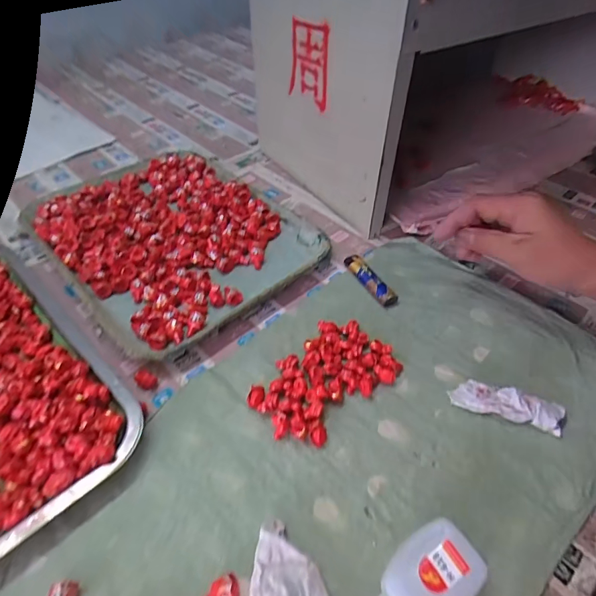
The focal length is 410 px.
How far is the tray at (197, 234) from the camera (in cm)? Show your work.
Edge pixels: (117, 345), (310, 224)
Real size ≈ 27.9 cm
Size in pixels = √((310 − 117)² + (345 − 224)²) = 228 px
Distance = focal length × real size ÷ size in pixels = 410 × 27.9 ÷ 228 = 50.2 cm
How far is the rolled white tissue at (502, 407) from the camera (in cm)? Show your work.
Edge pixels: (449, 391), (565, 425)
Real size ≈ 10.2 cm
Size in pixels = √((565 − 449)² + (425 − 391)²) = 121 px
Distance = focal length × real size ÷ size in pixels = 410 × 10.2 ÷ 121 = 34.6 cm
